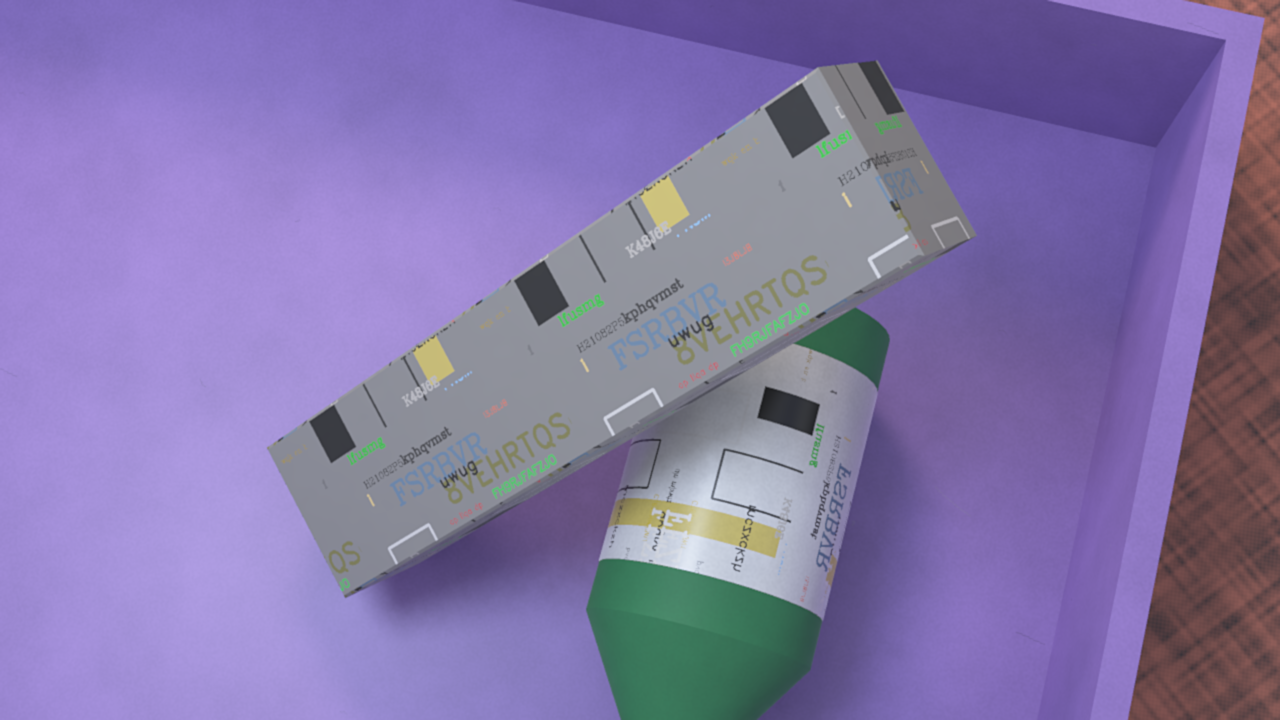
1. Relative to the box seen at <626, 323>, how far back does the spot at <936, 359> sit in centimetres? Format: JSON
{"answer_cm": 9.7}
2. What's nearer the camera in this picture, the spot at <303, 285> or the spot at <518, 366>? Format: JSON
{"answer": "spot at <518, 366>"}
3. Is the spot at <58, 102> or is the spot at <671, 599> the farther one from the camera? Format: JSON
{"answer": "spot at <58, 102>"}
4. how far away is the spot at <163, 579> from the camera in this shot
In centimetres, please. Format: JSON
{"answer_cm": 48.6}
